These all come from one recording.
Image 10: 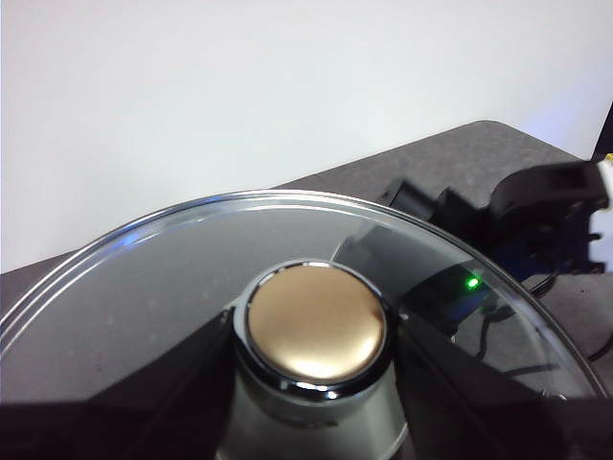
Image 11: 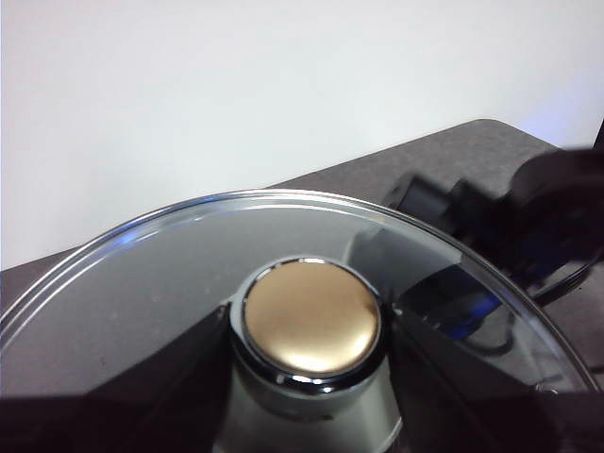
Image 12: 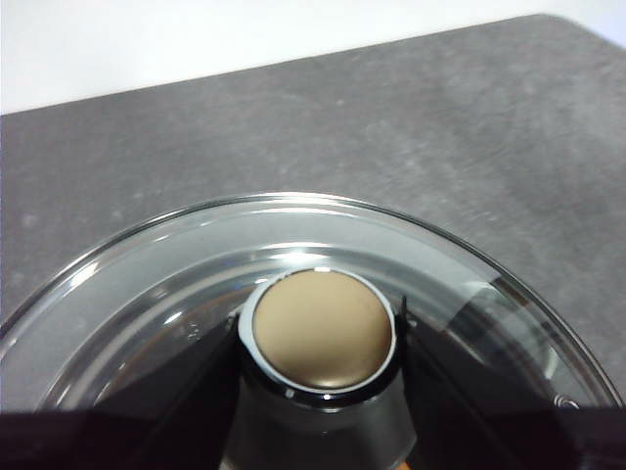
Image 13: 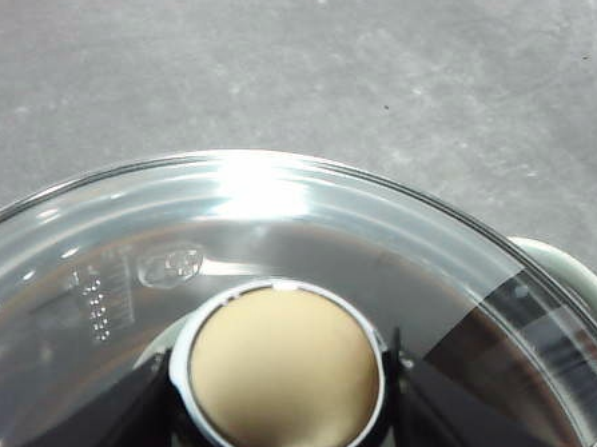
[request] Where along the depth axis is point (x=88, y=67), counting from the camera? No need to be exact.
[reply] 48 centimeters
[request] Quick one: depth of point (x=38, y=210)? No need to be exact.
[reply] 21 centimeters
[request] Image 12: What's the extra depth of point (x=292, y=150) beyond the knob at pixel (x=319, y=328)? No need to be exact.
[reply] 42 centimeters
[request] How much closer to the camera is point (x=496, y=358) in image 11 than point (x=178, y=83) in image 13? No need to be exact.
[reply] 29 centimeters
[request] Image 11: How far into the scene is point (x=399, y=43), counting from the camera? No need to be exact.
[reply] 93 centimeters
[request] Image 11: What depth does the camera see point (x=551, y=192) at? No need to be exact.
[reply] 27 centimeters
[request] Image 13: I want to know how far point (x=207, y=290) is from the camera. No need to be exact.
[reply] 22 centimeters
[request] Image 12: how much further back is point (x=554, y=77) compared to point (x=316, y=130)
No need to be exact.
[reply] 15 centimeters
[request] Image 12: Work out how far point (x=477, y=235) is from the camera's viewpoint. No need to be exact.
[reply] 46 centimeters
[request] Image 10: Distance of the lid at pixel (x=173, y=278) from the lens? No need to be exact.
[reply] 19 centimeters
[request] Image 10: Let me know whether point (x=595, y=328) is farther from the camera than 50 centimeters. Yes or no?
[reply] Yes
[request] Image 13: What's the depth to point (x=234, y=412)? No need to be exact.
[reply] 11 centimeters
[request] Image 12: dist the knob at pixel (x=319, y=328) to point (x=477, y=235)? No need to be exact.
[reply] 38 centimeters
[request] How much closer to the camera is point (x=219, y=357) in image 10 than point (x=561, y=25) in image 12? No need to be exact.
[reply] 76 centimeters
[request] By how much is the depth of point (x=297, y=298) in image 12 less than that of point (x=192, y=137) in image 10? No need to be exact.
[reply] 67 centimeters
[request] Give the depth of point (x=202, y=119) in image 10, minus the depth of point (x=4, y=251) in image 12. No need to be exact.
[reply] 38 centimeters
